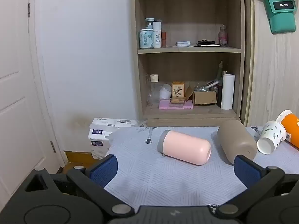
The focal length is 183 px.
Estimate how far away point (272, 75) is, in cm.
69.8
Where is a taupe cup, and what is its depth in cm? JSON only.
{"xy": [237, 143], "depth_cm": 36.6}
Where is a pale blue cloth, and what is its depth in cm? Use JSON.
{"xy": [171, 182], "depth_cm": 34.8}
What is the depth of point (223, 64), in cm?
99.1
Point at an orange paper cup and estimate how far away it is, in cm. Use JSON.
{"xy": [298, 132], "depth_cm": 41.3}
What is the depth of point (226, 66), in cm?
96.6
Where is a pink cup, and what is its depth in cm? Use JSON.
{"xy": [184, 147], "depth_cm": 39.2}
